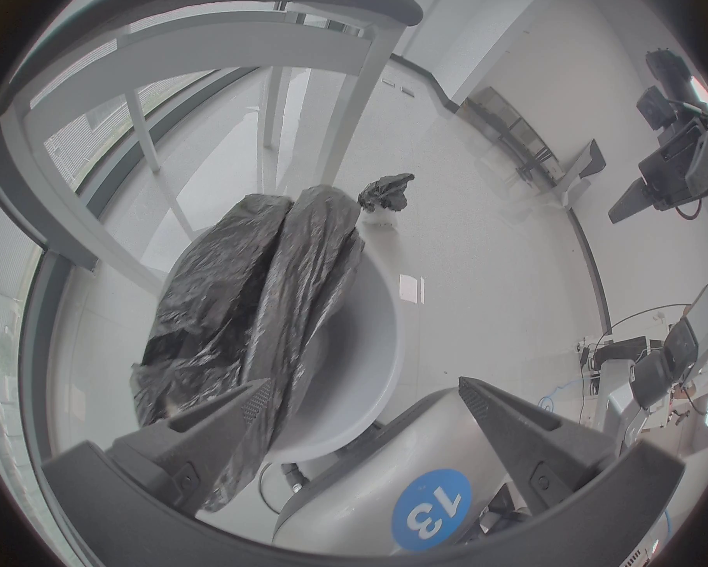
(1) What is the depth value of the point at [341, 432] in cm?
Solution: 14.7 cm
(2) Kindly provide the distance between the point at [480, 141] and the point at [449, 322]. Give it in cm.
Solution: 164.4 cm
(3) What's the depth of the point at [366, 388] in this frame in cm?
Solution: 18.1 cm
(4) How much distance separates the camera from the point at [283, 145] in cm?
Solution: 55.1 cm
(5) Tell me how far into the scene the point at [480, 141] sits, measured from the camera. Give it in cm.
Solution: 125.4 cm
